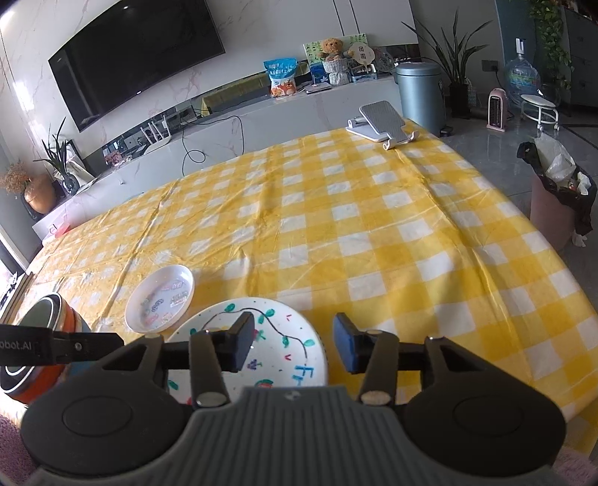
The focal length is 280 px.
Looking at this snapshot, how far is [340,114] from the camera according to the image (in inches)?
55.72

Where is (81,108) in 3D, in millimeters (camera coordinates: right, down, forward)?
(-1485, -994, 1327)

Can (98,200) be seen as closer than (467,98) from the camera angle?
No

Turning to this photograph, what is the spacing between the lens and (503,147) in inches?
41.14

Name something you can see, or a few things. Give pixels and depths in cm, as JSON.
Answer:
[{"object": "yellow checked cloth", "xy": [336, 232], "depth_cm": 29.7}, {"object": "television", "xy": [138, 52], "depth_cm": 117.3}, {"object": "plant", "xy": [455, 64], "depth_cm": 120.0}, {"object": "phone stand", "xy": [379, 124], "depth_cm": 41.3}, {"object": "grey bin", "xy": [421, 96], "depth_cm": 114.0}, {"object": "teddy bear", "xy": [332, 48], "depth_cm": 127.8}]

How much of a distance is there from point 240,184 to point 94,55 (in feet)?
5.84

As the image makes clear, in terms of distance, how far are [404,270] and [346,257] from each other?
0.194 ft

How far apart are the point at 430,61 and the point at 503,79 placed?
717mm

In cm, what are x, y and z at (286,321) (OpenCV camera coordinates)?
(-0.6, 5.3, 20.7)

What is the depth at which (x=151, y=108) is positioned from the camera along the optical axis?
150.7 centimetres

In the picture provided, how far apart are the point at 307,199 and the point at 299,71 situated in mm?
1485

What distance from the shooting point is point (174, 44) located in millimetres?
1185

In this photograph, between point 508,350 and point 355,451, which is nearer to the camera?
point 355,451

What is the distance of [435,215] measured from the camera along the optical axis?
0.26 meters

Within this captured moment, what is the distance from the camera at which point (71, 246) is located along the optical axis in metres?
0.55

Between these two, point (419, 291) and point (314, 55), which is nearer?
point (419, 291)

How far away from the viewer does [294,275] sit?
26.8 cm

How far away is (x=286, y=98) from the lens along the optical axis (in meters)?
1.42
